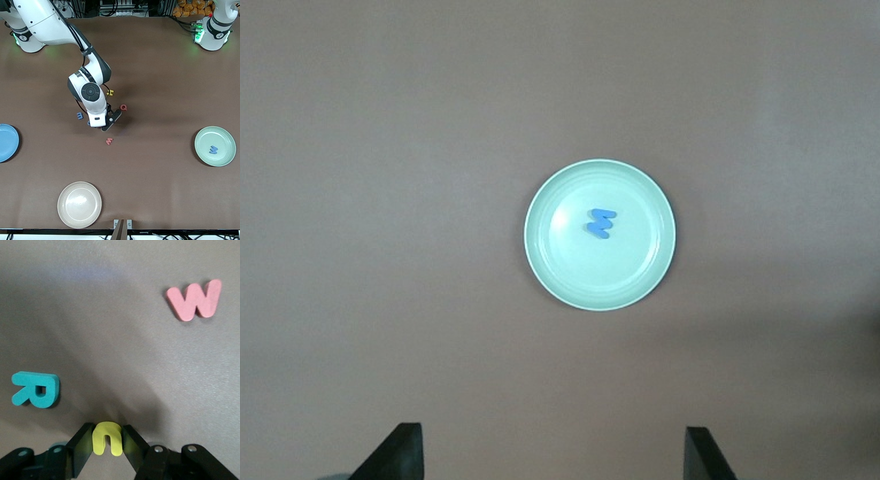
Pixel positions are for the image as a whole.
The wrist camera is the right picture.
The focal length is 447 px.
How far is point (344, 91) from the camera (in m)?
0.59
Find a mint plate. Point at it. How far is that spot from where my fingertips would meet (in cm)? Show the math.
Where the fingertips would meet: at (554, 449), depth ≈ 16.4 cm
Mint plate: at (654, 259), depth ≈ 60.2 cm
Ahead = object depth − fingertip depth = 60.2 − 16.4 = 43.8 cm
Right of the fingertips ≈ 10.7 cm
Down from the fingertips ≈ -9.0 cm
Distance = √(ahead² + right² + down²) = √(43.8² + 10.7² + (-9.0)²) = 46.0 cm
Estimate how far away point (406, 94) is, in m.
0.59
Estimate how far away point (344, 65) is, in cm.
58.9
